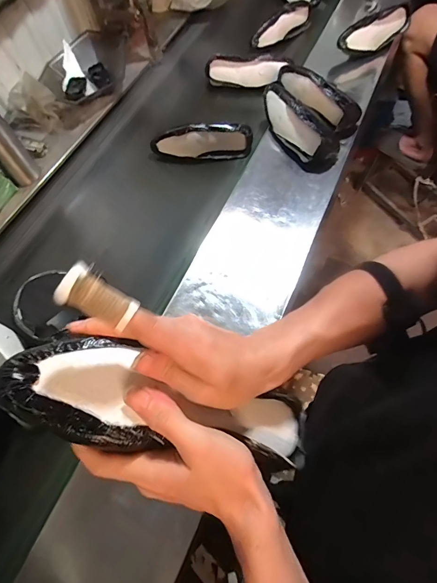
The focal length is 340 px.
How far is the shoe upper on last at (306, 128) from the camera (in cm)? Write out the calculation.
Edges: (263, 92), (337, 161)
Physical span ≈ 27.7 cm
Span in the image = √((337 - 263)² + (161 - 92)²) = 101 px
Depth = focal length · physical span / span in the image = 340 · 27.7 / 101 = 93.2 cm
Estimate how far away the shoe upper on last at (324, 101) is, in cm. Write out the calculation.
Edges: (282, 66), (355, 131)
Physical span ≈ 27.2 cm
Span in the image = √((355 - 282)² + (131 - 66)²) = 98 px
Depth = focal length · physical span / span in the image = 340 · 27.2 / 98 = 94.4 cm
